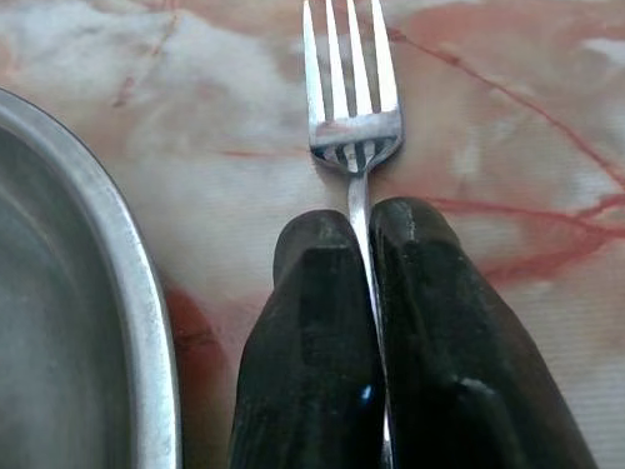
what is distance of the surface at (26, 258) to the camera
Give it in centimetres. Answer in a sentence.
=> From the viewpoint of this photo, the surface at (26, 258) is 10.6 centimetres away.
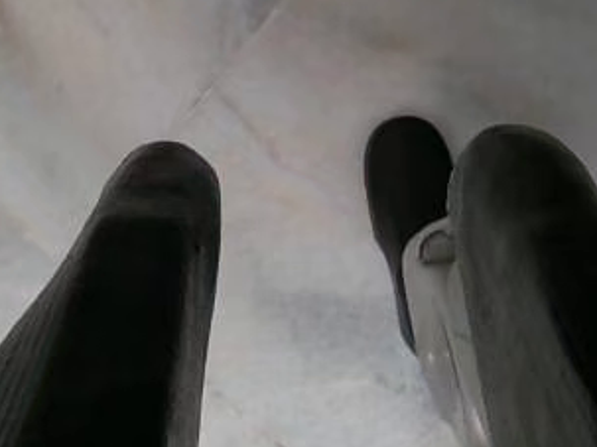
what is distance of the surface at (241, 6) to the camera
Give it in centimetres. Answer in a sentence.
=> From the viewpoint of this photo, the surface at (241, 6) is 64.0 centimetres away.
